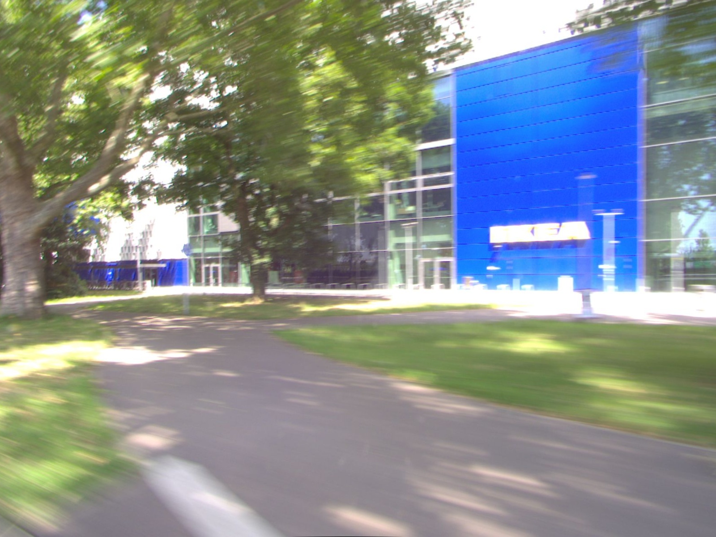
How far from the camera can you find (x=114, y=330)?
13.1 m

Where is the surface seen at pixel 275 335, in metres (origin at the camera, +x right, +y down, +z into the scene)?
(-2.25, 1.74, 11.82)

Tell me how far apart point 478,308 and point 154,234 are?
4107 centimetres

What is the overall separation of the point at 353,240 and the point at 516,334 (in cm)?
2616

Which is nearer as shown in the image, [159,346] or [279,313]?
[159,346]

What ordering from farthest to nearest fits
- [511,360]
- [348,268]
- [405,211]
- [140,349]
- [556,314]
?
[405,211] > [348,268] > [556,314] > [140,349] > [511,360]

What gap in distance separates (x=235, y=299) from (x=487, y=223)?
1797 cm

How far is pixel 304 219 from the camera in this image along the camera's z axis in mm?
24632

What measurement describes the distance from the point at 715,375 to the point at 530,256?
2477 cm

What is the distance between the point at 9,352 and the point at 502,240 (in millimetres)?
27020

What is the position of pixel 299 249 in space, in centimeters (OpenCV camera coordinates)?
(-352, -106, 2611)

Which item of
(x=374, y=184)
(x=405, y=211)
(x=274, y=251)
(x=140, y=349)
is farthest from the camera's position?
(x=405, y=211)

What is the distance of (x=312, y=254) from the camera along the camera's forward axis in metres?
25.9

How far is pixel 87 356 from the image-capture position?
8.10m

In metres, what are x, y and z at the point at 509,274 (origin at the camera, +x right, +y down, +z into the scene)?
(10.01, 0.39, 29.47)

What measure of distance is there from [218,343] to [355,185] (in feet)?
25.9

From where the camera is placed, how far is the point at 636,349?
765 cm

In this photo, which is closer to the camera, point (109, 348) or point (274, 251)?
point (109, 348)

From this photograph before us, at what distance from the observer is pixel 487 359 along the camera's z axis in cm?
703

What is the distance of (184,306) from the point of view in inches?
941

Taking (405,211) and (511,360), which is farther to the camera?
(405,211)

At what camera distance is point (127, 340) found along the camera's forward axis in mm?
11188

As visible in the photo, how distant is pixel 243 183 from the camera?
2537 cm
